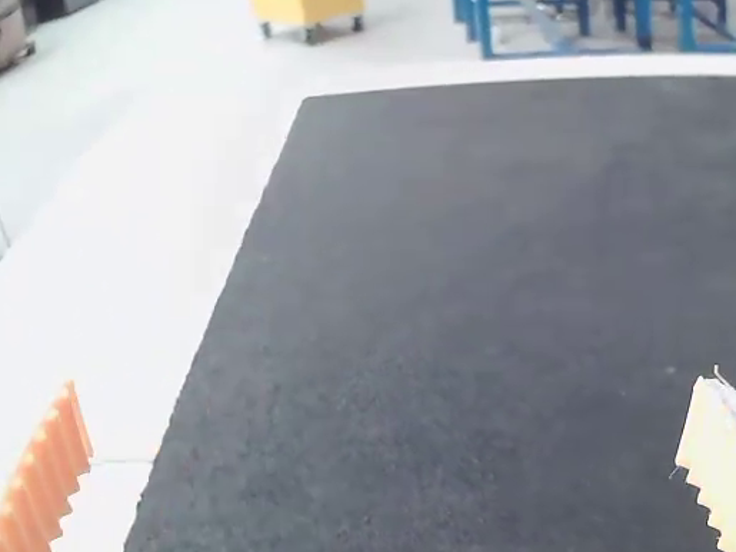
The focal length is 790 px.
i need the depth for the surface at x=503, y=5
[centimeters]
399.1
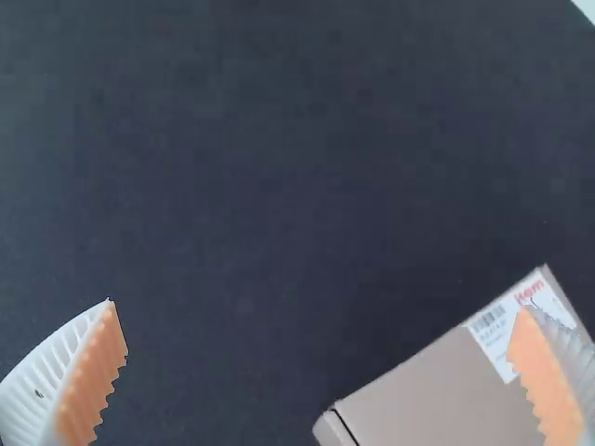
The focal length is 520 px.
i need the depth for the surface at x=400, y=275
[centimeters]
38.3
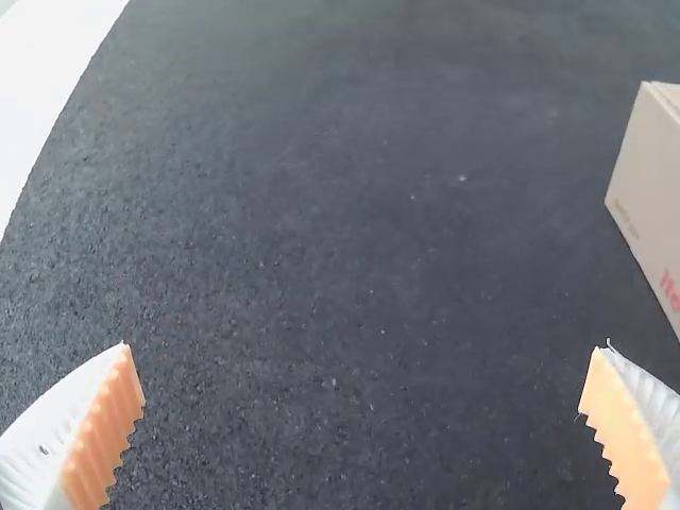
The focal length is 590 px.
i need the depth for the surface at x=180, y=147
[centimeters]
35.8
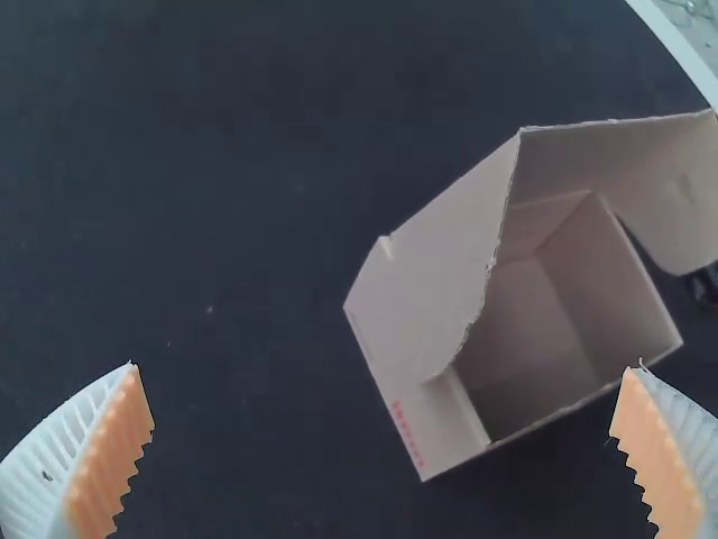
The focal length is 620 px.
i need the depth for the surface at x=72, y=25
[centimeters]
46.4
